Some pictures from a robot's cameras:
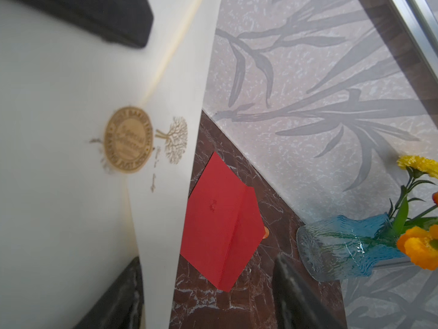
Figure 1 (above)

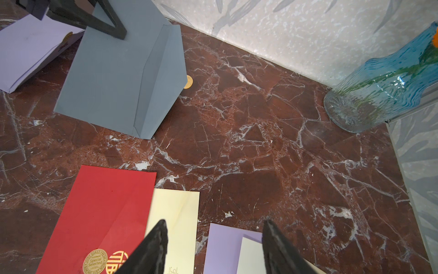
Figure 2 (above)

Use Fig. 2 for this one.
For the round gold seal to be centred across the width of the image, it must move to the right.
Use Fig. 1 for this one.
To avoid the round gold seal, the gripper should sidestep right.
